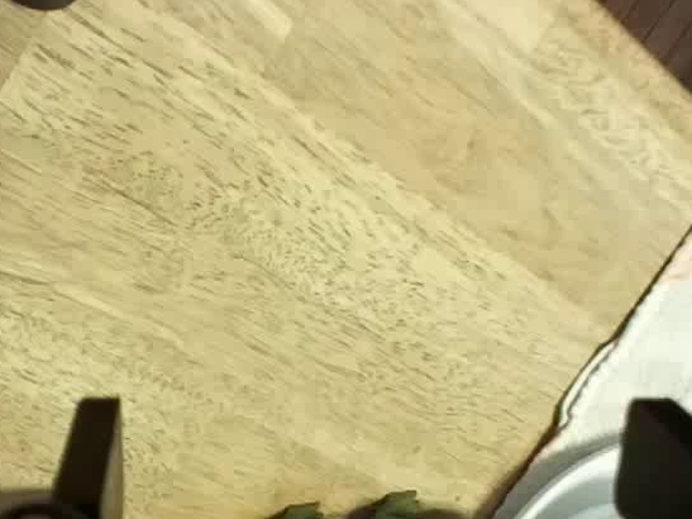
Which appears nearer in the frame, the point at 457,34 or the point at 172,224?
the point at 172,224

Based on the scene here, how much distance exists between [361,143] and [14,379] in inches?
6.94

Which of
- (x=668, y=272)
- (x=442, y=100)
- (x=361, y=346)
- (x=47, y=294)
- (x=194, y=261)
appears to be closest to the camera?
(x=47, y=294)

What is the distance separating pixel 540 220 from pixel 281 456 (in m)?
0.166

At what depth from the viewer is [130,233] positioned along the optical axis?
36.9 centimetres

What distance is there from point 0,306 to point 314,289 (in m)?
0.138

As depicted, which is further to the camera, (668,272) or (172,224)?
(668,272)

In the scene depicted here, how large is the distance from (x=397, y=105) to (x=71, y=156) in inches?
5.49

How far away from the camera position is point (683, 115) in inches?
18.82

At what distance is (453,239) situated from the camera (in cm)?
44.1

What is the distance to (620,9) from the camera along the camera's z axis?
1632 mm

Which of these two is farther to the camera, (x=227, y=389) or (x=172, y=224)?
(x=227, y=389)

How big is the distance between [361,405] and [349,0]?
189 mm

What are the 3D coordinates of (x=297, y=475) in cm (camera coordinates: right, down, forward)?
(-2.4, 10.6, 45.3)

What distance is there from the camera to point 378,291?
433 mm

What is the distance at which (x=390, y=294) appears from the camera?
437mm

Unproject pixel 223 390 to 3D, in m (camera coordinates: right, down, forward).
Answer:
(-0.056, 0.059, 0.415)

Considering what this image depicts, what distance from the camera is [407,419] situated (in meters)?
0.469

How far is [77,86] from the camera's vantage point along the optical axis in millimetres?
340

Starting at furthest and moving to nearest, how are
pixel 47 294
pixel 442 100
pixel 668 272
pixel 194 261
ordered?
pixel 668 272, pixel 442 100, pixel 194 261, pixel 47 294

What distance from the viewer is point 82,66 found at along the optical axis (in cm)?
33.8

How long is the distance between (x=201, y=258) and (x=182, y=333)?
0.114ft

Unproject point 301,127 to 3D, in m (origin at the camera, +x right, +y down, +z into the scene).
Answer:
(-0.019, -0.054, 0.387)
